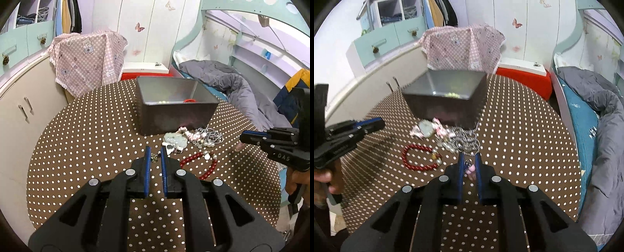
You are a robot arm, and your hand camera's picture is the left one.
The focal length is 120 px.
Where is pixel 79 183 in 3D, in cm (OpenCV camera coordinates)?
(-10.6, 8.7, 12.4)

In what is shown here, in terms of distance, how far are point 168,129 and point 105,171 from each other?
126mm

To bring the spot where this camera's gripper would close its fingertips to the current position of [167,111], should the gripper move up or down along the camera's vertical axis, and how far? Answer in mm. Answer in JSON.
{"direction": "up", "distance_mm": 47}

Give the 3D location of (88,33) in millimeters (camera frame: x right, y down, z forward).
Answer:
(-802, -1027, 970)

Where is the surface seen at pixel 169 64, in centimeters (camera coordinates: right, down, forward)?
(20.5, -80.7, 159.8)

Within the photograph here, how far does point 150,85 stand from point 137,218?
23.4 centimetres

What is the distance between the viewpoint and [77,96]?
2.789ft

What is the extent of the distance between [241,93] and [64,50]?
4.653 feet

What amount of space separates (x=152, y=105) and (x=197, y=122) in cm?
10.5

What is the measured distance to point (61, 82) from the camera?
708mm

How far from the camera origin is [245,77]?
1.14 metres

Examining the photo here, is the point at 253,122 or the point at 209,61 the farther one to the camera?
the point at 209,61

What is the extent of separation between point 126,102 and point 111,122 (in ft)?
0.24

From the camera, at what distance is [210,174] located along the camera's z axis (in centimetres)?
16.4

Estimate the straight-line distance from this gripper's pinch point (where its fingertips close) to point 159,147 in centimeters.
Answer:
6.5

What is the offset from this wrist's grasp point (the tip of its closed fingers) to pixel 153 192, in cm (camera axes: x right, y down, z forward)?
(-0.2, 6.0, 0.7)

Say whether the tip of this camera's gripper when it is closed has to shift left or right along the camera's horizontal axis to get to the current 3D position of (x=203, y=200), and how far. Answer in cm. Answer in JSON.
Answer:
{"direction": "right", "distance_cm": 2.6}

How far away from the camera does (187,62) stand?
1325 millimetres

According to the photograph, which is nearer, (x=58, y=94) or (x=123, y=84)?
(x=123, y=84)

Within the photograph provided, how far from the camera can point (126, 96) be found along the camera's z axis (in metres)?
0.29

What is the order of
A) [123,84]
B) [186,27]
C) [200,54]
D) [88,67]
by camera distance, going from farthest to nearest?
[200,54] → [186,27] → [88,67] → [123,84]

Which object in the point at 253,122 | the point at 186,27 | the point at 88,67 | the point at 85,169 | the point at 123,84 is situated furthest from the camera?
the point at 186,27

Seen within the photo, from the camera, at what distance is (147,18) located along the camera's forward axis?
1.09m

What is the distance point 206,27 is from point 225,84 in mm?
1042

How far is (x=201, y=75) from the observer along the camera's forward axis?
3.834 feet

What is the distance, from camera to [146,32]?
1236 mm
